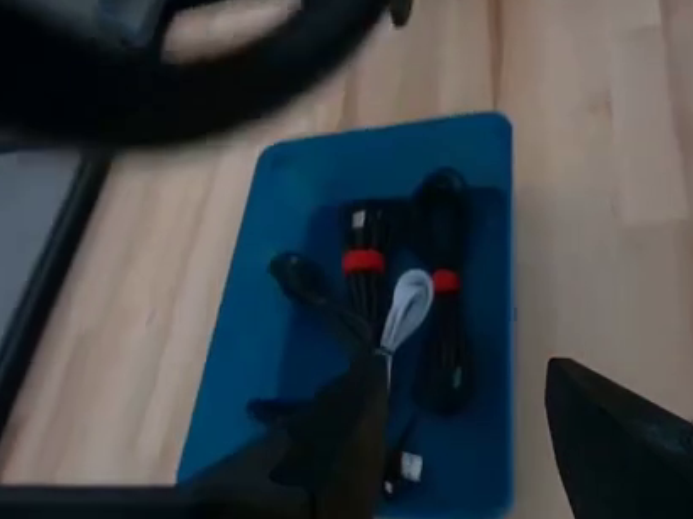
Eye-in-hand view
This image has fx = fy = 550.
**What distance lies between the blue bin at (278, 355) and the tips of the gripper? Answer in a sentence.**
From the end effector fingertips to the blue bin it is 30.9 cm.

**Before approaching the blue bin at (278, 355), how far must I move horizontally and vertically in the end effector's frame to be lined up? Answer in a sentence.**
The alignment correction needed for the blue bin at (278, 355) in the tool frame is 11.8 cm left and 12.1 cm down.

